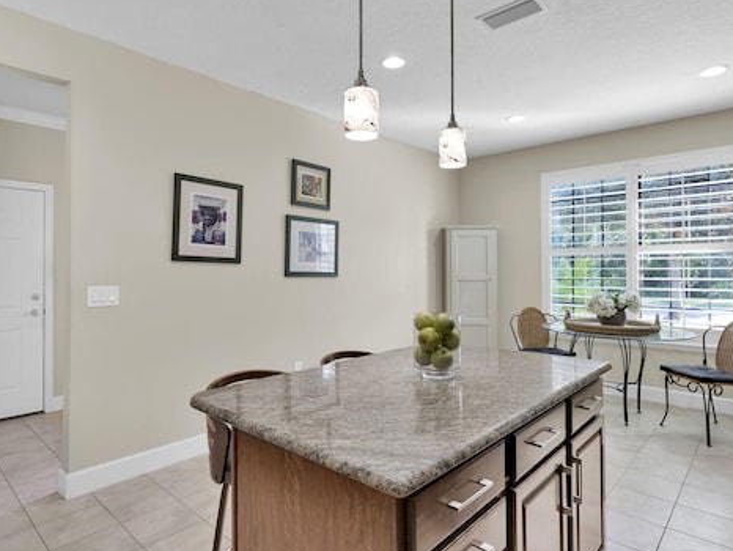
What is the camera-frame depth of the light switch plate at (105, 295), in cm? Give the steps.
Edges: (86, 296), (120, 296)
True size across the view ≈ 20.4 cm
Size in pixels = 120 − 86 = 34 px
Focal length ≈ 450 px
Distance from the camera = focal length × true size / size in pixels = 450 × 20.4 / 34 = 270.0 cm
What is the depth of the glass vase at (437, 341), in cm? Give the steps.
Edges: (439, 312), (438, 378)
True size across the view ≈ 23.3 cm
Size in pixels = √((439 − 438)² + (378 − 312)²) = 66 px
Distance from the camera = focal length × true size / size in pixels = 450 × 23.3 / 66 = 158.9 cm
